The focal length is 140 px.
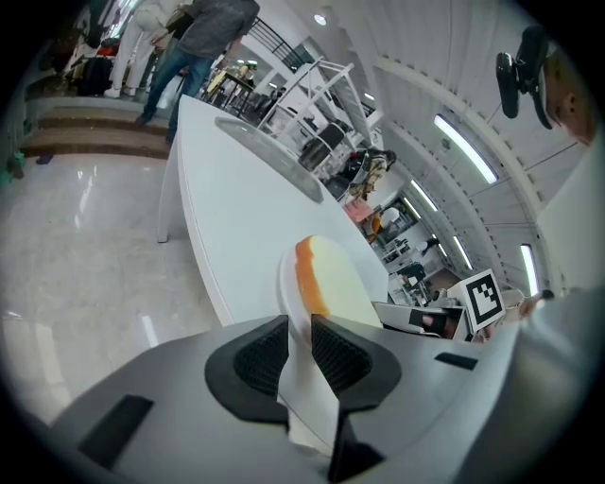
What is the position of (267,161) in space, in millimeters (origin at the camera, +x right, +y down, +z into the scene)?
(-82, -198, 312)

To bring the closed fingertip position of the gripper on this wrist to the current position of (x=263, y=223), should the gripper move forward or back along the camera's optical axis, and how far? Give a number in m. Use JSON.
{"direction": "forward", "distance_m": 0.064}

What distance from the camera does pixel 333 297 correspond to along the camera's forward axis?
0.429ft

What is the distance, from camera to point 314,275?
127 millimetres

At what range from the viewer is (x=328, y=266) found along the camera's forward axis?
0.486ft

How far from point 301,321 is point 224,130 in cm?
40.9

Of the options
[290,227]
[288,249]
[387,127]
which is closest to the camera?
[288,249]

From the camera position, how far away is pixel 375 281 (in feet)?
1.162

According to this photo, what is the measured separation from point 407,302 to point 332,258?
3.788 m

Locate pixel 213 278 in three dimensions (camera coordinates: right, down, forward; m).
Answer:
(-0.064, 0.026, 0.094)

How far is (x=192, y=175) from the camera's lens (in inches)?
5.20

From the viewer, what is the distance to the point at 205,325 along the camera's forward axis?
599 mm

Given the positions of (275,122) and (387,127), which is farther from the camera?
(387,127)

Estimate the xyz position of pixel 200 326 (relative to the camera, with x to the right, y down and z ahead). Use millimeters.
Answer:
(-510, 425, 581)

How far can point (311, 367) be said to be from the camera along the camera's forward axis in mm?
99

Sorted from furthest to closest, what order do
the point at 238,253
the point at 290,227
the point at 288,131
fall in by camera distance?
the point at 288,131
the point at 290,227
the point at 238,253

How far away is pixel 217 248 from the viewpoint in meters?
0.111

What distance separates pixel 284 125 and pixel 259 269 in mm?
2272

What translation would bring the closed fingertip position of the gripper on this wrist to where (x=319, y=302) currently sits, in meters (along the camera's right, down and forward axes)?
(0.008, -0.001, 0.012)

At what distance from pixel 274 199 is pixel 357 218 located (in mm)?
2269

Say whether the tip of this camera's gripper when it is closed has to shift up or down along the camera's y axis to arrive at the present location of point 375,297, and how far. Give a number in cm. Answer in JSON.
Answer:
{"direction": "down", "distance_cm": 6.7}

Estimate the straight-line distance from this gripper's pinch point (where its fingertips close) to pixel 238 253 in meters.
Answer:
0.079

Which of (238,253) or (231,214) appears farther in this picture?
(231,214)

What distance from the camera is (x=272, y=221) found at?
0.190 metres

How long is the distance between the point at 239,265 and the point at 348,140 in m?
3.050

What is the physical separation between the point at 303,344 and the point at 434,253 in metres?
6.445
